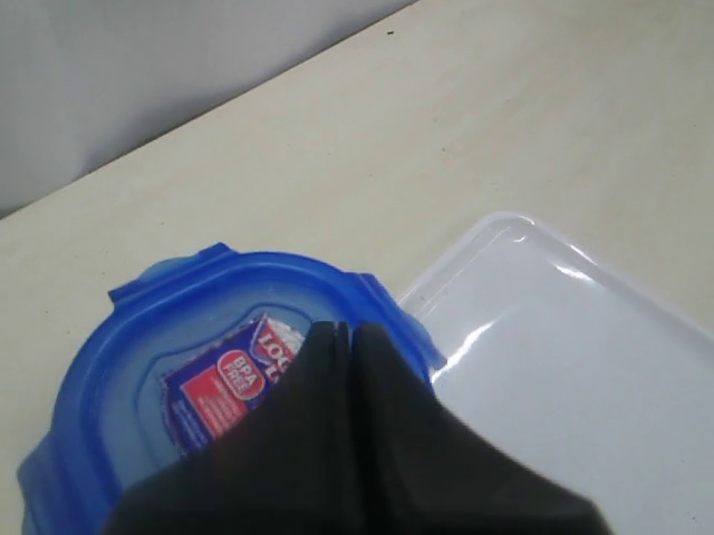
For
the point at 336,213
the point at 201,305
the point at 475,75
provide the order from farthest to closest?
the point at 475,75
the point at 336,213
the point at 201,305

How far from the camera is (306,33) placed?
520mm

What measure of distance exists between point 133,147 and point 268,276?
336 millimetres

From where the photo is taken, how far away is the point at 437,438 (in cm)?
7.2

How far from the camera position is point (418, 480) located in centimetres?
6.0

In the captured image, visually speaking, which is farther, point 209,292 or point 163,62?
point 163,62

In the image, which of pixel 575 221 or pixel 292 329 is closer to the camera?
pixel 292 329

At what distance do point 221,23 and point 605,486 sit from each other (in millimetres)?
411

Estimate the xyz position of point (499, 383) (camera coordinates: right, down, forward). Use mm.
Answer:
(85, 84, 326)

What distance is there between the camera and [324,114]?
1.560 feet

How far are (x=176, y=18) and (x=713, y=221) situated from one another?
1.402 feet

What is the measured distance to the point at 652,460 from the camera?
11.94 inches

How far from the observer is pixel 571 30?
1.918 feet

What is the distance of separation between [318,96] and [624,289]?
0.961 feet

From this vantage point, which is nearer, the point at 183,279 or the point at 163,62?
the point at 183,279

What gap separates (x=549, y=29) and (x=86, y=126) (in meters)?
0.460

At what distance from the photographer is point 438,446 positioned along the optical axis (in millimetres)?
69

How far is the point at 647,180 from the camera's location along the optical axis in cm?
44.5

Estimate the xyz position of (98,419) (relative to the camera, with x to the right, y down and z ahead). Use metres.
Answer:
(-0.057, 0.040, 0.124)

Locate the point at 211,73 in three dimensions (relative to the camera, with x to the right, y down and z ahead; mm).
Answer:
(-119, -141, 459)

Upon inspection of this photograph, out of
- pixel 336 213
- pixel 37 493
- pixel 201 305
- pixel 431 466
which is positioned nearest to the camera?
pixel 431 466

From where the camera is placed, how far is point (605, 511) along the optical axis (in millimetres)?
286

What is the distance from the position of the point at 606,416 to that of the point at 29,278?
362mm
